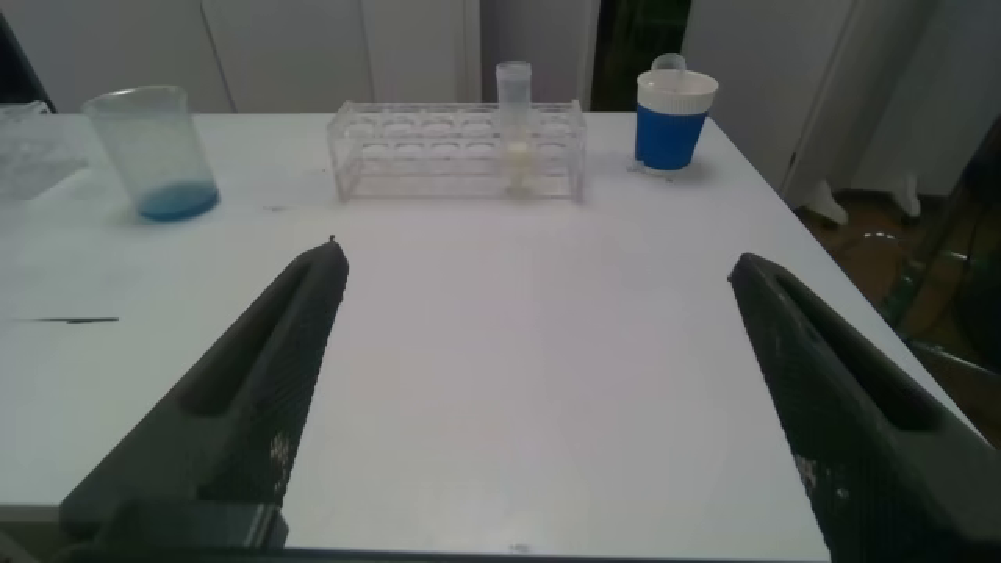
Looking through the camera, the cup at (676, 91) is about 50 centimeters away.
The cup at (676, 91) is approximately 7 centimeters in width.
